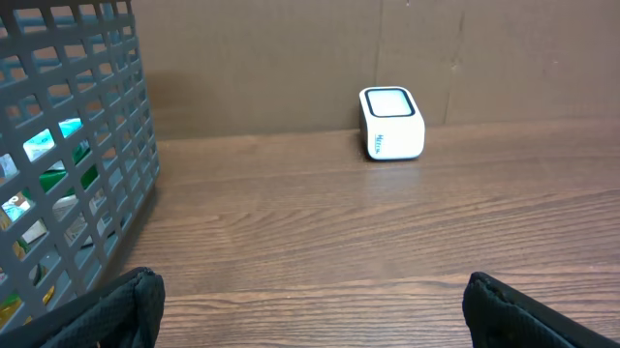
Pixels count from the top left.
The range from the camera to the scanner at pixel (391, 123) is 483 millimeters.
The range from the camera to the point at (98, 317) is 70 millimeters.
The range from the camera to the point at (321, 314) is 274 millimeters.
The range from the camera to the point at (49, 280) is 199 millimeters.
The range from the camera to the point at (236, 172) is 495 millimeters.
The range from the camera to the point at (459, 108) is 621 millimeters.
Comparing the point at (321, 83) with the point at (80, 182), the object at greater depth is the point at (321, 83).
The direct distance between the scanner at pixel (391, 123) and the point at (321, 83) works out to 172 millimeters.
